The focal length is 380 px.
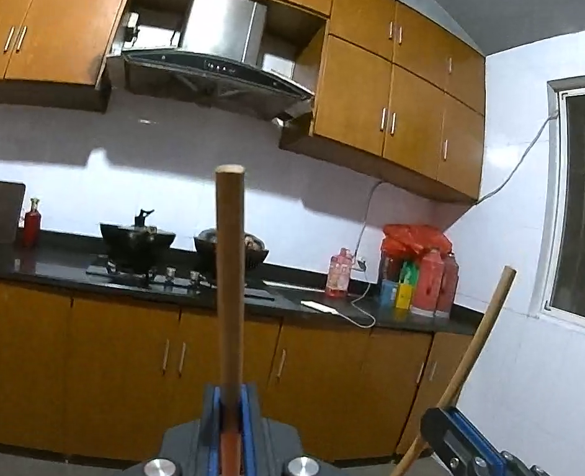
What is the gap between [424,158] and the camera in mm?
1819

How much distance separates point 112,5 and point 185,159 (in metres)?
0.808

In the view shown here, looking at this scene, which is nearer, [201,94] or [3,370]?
[3,370]

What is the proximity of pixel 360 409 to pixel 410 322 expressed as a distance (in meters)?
0.439

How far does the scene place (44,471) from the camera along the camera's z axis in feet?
3.154

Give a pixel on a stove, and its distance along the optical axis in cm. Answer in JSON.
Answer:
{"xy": [125, 276], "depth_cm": 124.1}

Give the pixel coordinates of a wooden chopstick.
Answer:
(230, 294)

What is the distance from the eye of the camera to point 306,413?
1.418 metres

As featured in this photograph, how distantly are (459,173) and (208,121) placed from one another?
4.337ft

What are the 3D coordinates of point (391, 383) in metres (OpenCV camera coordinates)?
(0.461, 0.627, 1.576)

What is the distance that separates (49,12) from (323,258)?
1.773 m

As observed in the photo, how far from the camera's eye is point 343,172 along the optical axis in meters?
2.058

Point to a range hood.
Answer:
[219, 52]

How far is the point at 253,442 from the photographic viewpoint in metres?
0.081

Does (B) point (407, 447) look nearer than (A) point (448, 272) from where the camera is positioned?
Yes

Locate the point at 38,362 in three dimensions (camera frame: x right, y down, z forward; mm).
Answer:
(-840, 392, 1011)

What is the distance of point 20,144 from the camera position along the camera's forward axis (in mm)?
1409

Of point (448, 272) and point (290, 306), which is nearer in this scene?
point (290, 306)

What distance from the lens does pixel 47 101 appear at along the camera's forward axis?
1370 mm

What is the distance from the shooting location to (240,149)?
1829 mm
